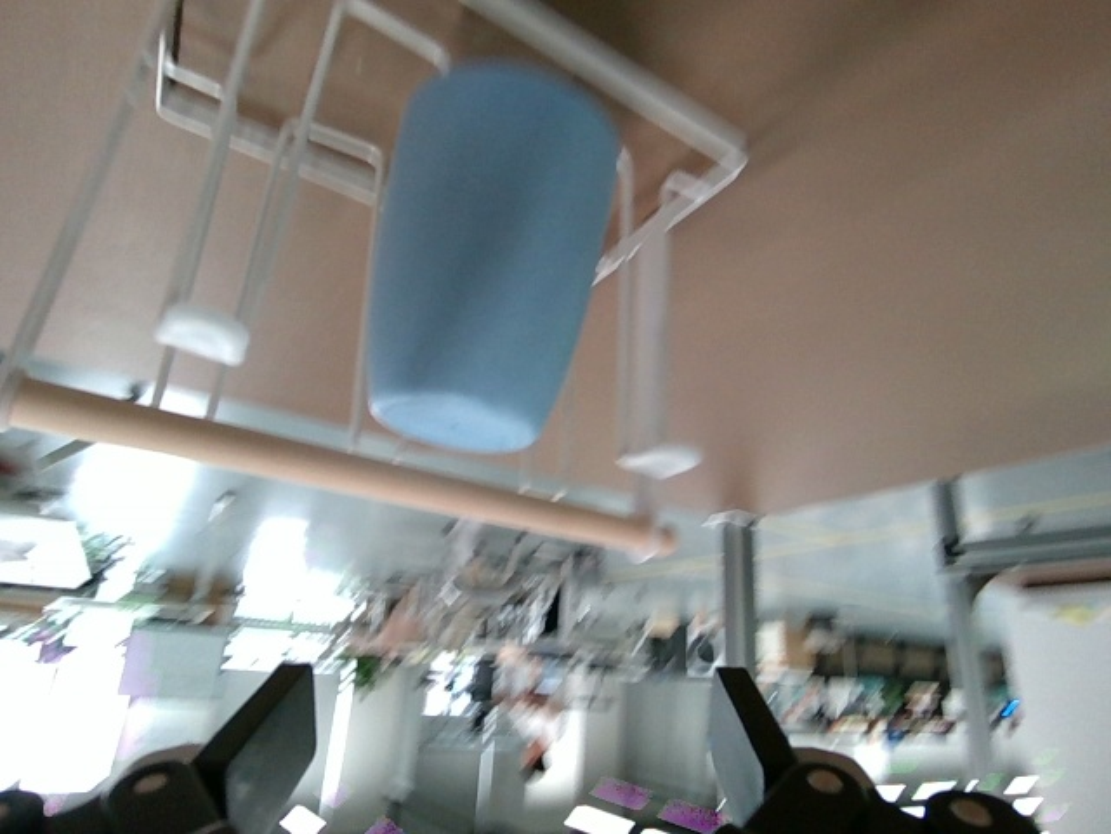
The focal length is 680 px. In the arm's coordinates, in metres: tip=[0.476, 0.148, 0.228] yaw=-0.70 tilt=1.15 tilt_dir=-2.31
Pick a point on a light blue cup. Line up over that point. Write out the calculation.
Light blue cup: pixel (486, 263)
Where the gripper would land: (555, 182)
Error right in the picture ≈ -0.018 m
Error up in the picture ≈ 0.003 m
Picture right, in the arm's axes = (cos(yaw), sin(yaw)) = (cos(-0.70), sin(-0.70)) = (0.765, -0.644)
Picture up, in the arm's axes = (-sin(yaw), cos(yaw)) = (0.644, 0.765)
Move = error right * picture right + error up * picture up = -0.018 * (0.765, -0.644) + 0.003 * (0.644, 0.765) = (-0.012, 0.014) m
New position = tip + move = (0.476, 0.148) + (-0.012, 0.014) = (0.464, 0.162) m
Length of the move = sqrt((-0.012)^2 + 0.014^2) = 0.018 m
Lined up before moving (within 0.02 m)? 0.018 < 0.02, so yes
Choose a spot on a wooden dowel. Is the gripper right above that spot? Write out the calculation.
Wooden dowel: pixel (313, 461)
Where the gripper would land: (555, 182)
Error right in the picture ≈ -0.073 m
Error up in the picture ≈ -0.033 m
Picture right, in the arm's axes = (cos(yaw), sin(yaw)) = (cos(-0.70), sin(-0.70)) = (0.765, -0.644)
Picture up, in the arm's axes = (-sin(yaw), cos(yaw)) = (0.644, 0.765)
Move = error right * picture right + error up * picture up = -0.073 * (0.765, -0.644) + (-0.033) * (0.644, 0.765) = (-0.077, 0.022) m
New position = tip + move = (0.476, 0.148) + (-0.077, 0.022) = (0.399, 0.170) m
Length of the move = sqrt((-0.077)^2 + 0.022^2) = 0.080 m
Lined up (within 0.02 m)? 0.080 >= 0.02, so no
